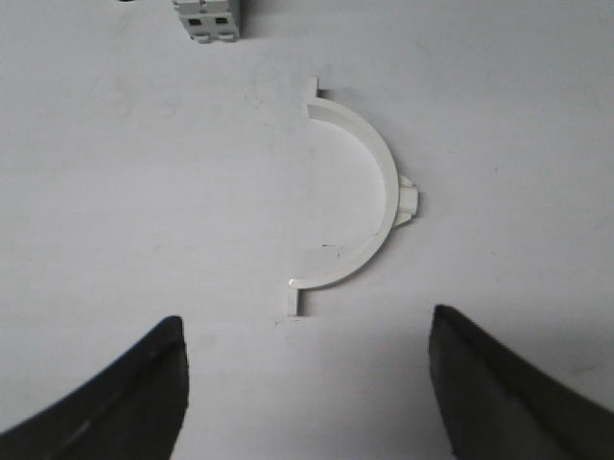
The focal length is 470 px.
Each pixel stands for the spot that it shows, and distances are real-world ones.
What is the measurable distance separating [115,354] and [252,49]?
0.219 metres

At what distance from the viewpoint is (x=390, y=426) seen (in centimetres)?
27.0

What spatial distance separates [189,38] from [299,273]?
0.603 ft

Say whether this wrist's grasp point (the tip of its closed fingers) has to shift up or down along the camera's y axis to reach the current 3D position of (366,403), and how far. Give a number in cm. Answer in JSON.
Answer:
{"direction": "down", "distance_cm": 7.5}

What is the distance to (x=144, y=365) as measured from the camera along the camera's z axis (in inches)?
3.50

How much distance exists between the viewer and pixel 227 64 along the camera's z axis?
32.9 cm

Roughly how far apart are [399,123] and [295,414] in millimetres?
193

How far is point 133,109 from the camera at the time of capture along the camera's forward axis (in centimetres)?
32.5

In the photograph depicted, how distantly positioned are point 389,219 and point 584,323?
127 mm

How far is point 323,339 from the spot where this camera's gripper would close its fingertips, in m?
0.172

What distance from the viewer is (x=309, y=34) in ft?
1.088

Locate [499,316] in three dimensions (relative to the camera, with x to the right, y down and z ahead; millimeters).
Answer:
(115, 58, 281)

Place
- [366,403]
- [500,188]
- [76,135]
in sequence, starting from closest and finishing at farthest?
1. [366,403]
2. [500,188]
3. [76,135]

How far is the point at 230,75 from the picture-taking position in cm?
32.7

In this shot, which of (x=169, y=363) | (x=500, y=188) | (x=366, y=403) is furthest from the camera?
(x=500, y=188)

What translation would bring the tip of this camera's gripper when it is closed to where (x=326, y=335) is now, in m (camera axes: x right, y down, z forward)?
(0.011, 0.038, 0.167)

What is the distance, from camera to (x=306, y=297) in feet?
0.952

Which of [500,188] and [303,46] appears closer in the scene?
[500,188]

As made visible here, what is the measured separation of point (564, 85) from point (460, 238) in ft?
0.409

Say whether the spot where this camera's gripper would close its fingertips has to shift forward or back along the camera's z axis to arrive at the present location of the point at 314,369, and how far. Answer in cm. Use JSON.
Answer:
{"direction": "forward", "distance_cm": 16.3}

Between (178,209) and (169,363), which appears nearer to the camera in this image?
(169,363)

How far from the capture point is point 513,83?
314 millimetres

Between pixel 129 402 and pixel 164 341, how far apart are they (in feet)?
0.060

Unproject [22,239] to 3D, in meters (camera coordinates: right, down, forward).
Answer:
(-0.182, 0.013, 0.308)

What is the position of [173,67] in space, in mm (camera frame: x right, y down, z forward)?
(-91, -105, 331)

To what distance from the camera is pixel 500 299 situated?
0.928ft

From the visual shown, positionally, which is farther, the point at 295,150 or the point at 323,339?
the point at 295,150
